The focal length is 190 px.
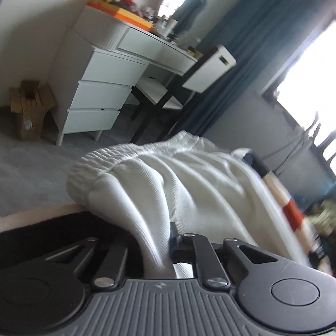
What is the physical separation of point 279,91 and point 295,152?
609 mm

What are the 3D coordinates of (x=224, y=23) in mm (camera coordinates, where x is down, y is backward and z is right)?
(-1433, -1442, 560)

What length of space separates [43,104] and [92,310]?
3.879 feet

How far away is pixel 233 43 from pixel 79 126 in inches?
60.23

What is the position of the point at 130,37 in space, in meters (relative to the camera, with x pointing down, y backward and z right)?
(-0.637, -0.769, -0.175)

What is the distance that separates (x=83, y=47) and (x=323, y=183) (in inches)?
79.76

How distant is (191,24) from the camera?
128.8cm

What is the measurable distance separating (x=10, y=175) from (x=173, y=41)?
1475mm

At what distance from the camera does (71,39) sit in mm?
814

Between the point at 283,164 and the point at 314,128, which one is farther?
the point at 283,164

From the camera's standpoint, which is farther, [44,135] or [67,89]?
[44,135]

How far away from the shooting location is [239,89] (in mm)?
1567

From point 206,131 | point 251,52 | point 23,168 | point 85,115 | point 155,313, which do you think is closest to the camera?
point 155,313

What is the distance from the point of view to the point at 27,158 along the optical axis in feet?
2.867

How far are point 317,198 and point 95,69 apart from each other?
184.2 cm

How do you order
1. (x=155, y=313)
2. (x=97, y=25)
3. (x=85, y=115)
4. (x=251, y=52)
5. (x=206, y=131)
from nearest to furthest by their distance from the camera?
(x=155, y=313) → (x=97, y=25) → (x=85, y=115) → (x=251, y=52) → (x=206, y=131)

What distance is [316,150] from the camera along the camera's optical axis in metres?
1.402

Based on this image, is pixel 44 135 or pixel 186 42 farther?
pixel 186 42

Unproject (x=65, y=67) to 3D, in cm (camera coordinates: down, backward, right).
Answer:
(-57.8, -87.1, -57.0)

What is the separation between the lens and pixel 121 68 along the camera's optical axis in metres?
0.909

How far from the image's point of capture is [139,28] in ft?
2.457

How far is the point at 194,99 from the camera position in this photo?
1419 millimetres

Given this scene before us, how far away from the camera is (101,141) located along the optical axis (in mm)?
1335
